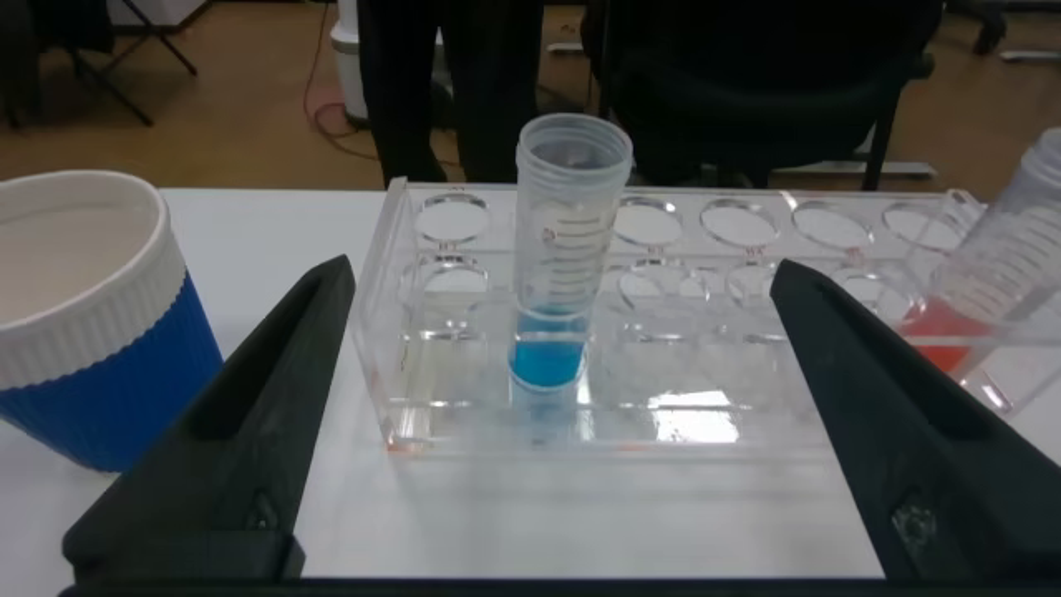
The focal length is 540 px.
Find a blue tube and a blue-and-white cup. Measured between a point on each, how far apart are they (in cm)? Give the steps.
Blue tube: pixel (567, 267), depth ≈ 15.6 cm
Blue-and-white cup: pixel (83, 315), depth ≈ 14.0 cm
Gap in the image plane ≈ 13.0 cm
Depth gap = 15.6 - 14.0 = 1.6 cm
Total distance = √(gap in the image plane² + depth gap²) = √(13.0² + 1.6²) = 13.1 cm
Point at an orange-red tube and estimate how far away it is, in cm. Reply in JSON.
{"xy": [995, 282], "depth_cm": 16.9}
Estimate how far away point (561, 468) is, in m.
0.20
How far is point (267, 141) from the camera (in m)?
1.74
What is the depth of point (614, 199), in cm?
14.3
